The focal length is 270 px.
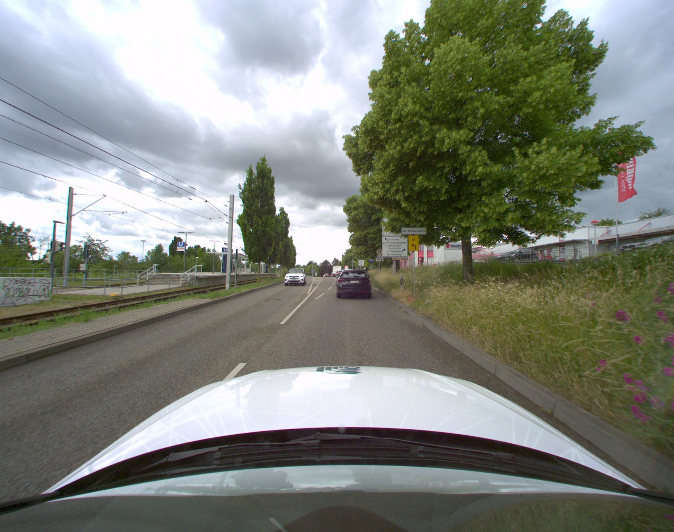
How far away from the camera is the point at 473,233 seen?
8.08 metres

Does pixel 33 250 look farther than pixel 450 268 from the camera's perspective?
Yes

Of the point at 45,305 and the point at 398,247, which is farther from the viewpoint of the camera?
the point at 398,247

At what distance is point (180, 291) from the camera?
64.4ft

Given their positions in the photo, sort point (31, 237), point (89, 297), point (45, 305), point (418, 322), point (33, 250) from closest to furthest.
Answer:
point (418, 322)
point (45, 305)
point (89, 297)
point (33, 250)
point (31, 237)

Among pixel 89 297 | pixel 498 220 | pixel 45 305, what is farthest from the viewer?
pixel 89 297

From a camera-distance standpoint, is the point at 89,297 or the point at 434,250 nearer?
the point at 89,297

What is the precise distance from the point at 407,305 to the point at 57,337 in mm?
9191

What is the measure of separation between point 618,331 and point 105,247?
274ft

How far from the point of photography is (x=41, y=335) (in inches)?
211

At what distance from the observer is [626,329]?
3.17 metres

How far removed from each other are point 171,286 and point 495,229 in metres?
23.4

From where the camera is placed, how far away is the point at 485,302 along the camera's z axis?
463 cm

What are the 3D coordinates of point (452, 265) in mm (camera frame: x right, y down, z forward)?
(7040, -42, 16440)

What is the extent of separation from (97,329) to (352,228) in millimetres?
21757

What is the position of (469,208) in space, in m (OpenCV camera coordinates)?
(4.78, -2.06, 9.68)

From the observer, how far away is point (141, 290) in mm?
18110

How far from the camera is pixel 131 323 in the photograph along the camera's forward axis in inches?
268

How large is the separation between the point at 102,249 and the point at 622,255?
78931mm

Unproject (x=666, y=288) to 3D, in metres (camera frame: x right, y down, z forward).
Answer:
(4.48, 0.30, 3.68)

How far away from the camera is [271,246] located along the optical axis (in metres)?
26.1

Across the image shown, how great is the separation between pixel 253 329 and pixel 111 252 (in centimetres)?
7657

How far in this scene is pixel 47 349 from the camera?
15.4 feet
